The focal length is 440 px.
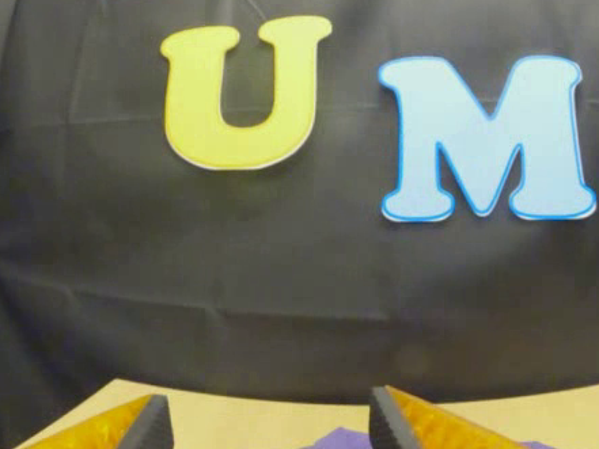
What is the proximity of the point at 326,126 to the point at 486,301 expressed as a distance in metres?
0.471

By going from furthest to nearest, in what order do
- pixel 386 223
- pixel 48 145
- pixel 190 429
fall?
pixel 48 145 → pixel 386 223 → pixel 190 429

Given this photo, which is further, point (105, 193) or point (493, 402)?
point (105, 193)

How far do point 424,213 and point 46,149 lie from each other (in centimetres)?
85.9

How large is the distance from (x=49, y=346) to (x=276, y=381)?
57.6cm

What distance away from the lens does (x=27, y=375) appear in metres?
0.928

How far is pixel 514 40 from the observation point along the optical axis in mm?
711

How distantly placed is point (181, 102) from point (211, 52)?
142mm

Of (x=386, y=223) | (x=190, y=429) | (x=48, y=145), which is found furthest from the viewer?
(x=48, y=145)

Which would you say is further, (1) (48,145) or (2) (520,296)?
(1) (48,145)

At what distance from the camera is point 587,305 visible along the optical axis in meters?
0.697

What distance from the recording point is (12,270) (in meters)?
0.914

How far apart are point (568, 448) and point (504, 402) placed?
0.655ft

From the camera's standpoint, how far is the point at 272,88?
82.2cm

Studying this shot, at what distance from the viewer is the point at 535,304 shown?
27.93 inches

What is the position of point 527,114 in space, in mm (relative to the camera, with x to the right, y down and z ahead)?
(424, -221, 697)

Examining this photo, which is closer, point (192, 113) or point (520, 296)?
point (520, 296)

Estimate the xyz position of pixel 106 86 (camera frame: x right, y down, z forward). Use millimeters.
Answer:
(-443, -360, 883)

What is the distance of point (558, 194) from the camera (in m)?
0.685

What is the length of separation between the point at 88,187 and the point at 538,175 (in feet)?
3.008

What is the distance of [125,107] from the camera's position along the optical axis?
87.1cm

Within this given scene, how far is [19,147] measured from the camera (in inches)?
36.08

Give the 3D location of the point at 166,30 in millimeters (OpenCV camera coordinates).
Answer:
(-300, -503, 867)
